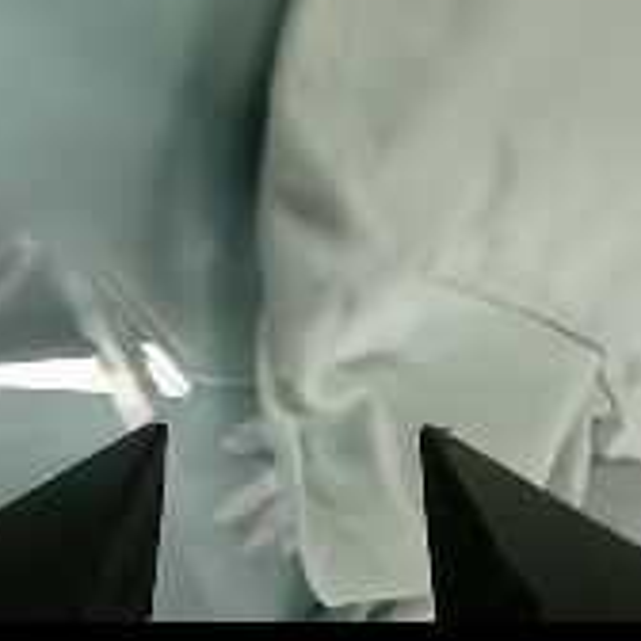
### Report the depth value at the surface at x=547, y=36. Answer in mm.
Around 211 mm

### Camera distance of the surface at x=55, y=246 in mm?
Around 162 mm

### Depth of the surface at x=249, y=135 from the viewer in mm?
Around 176 mm

